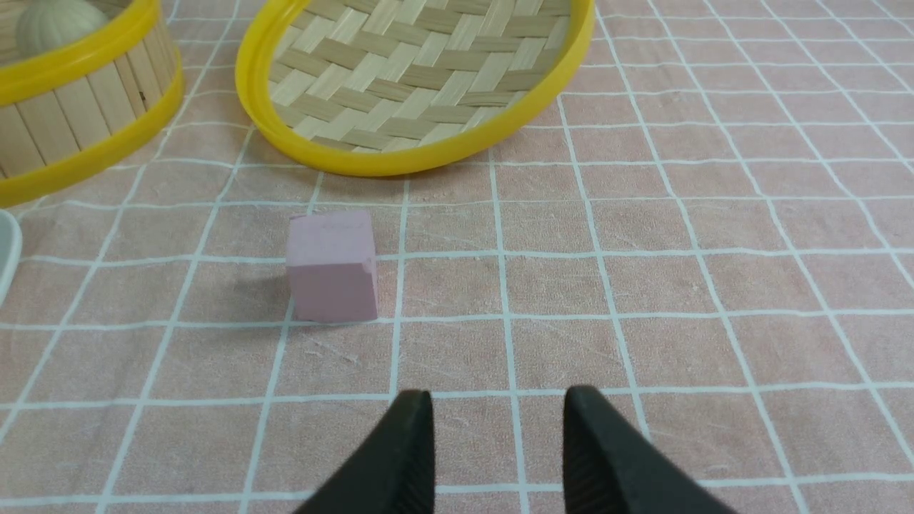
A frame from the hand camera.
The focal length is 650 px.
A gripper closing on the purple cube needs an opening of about 35 mm.
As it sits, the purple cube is 35 mm tall.
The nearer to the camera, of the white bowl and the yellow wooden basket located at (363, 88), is the white bowl.
